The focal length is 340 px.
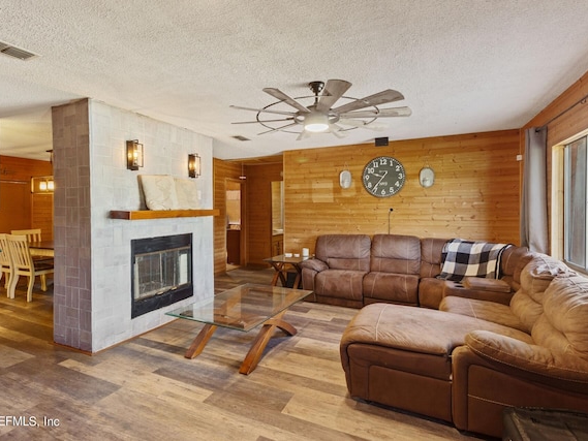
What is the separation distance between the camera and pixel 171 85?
2.76 m

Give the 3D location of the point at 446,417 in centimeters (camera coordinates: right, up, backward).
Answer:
(96, -125, -216)

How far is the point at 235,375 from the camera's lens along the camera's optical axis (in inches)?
109

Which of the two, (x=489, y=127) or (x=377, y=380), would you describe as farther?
(x=489, y=127)

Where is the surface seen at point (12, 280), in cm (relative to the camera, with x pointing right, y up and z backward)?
(-434, -93, -498)

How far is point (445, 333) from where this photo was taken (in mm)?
2379

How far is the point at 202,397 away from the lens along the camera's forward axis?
2437 mm

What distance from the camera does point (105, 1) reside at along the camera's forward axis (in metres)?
1.64

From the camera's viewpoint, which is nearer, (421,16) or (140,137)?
(421,16)

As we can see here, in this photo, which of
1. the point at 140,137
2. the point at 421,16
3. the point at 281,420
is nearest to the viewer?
the point at 421,16

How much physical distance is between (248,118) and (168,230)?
166 cm

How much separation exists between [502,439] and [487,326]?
83 centimetres

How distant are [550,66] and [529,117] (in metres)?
1.68

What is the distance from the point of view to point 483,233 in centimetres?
494

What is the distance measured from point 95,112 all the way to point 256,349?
8.79 feet

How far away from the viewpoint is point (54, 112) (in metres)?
3.27

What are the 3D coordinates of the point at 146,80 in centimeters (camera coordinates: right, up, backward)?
(-119, 113, -264)

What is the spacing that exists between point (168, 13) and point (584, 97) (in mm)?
3105

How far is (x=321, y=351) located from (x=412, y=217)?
2.87 meters

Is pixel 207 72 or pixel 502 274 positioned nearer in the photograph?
pixel 207 72

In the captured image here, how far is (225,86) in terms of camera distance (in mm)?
2812

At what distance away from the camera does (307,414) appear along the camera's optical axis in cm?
226

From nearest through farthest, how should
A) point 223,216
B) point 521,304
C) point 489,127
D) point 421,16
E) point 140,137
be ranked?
1. point 421,16
2. point 521,304
3. point 140,137
4. point 489,127
5. point 223,216
